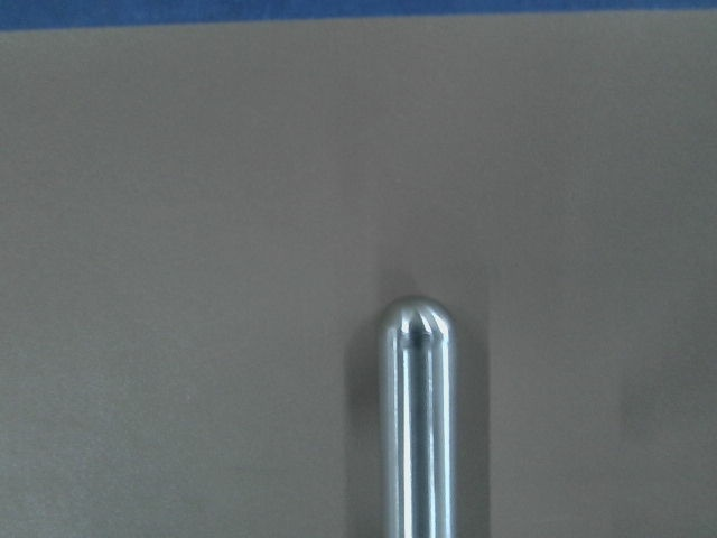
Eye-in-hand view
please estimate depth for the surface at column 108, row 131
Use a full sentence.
Along the camera's viewing axis, the surface at column 108, row 131 is 16.3 cm out.
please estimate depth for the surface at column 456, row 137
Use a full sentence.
Along the camera's viewing axis, the surface at column 456, row 137 is 16.0 cm out.
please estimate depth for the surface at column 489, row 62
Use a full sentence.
Along the camera's viewing axis, the surface at column 489, row 62 is 15.6 cm out.
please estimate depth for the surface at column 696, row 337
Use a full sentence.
Along the camera's viewing axis, the surface at column 696, row 337 is 17.1 cm out.
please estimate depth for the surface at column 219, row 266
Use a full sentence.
Along the camera's viewing axis, the surface at column 219, row 266 is 17.0 cm out.
